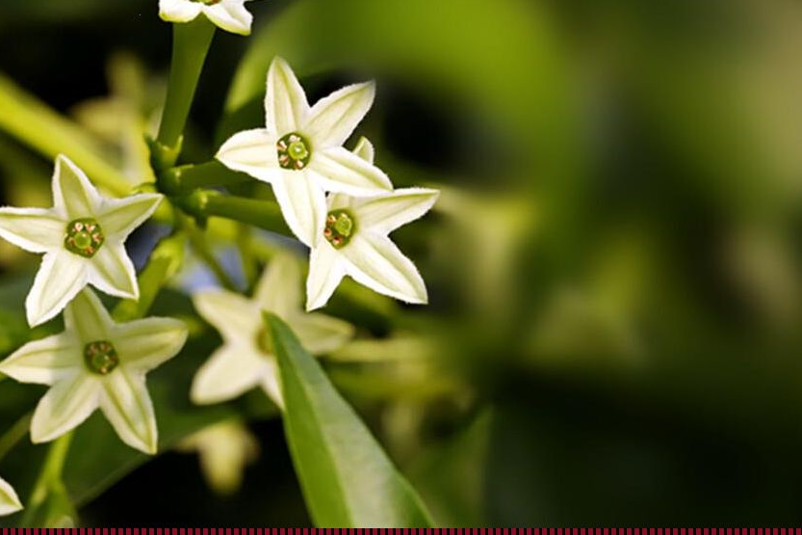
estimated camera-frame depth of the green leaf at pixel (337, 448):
12.2 cm
